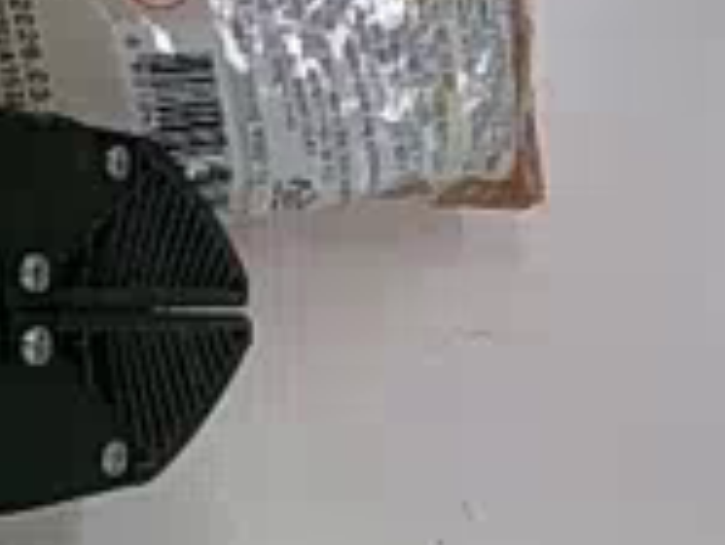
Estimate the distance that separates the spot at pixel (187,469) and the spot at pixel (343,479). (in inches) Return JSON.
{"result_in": 1.7}
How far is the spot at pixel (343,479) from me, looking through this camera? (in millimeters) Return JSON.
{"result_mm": 281}
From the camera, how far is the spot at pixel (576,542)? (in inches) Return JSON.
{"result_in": 12.9}
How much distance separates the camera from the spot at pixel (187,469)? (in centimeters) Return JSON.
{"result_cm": 25.6}
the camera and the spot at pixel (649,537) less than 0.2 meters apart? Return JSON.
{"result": false}
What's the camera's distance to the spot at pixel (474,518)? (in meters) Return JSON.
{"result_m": 0.304}
